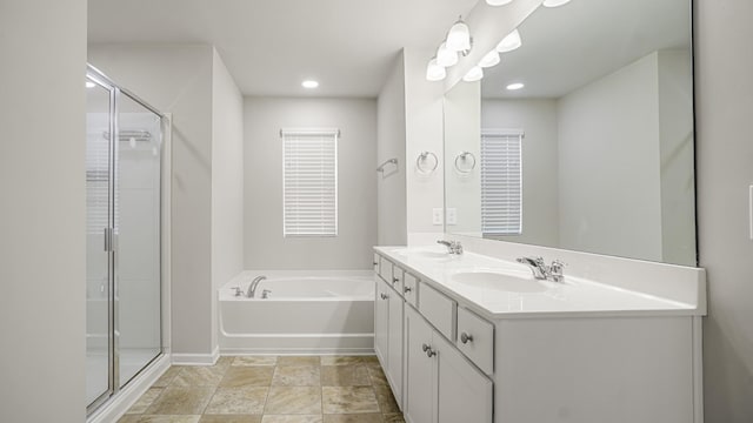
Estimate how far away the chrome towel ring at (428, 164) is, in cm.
295.1
